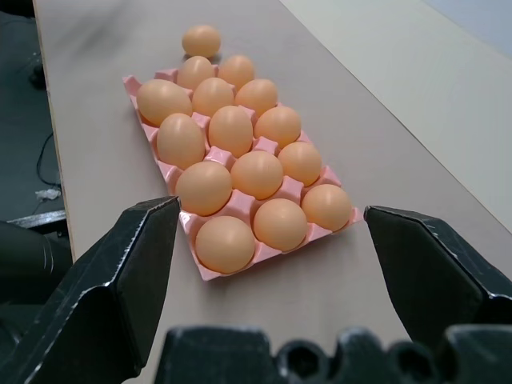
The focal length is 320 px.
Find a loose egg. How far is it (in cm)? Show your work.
Pixel: (201, 41)
Edge pixels: (182, 42), (220, 42)
Size in pixels = 220 − 182 = 38 px
Physical size ≈ 4.8 cm
Depth = focal length × physical size ÷ size in pixels = 320 × 4.8 ÷ 38 = 40.4 cm
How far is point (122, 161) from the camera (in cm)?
28.8
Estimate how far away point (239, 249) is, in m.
0.206
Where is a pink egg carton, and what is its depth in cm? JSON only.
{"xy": [170, 172], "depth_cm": 24.4}
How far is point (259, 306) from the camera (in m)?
0.221
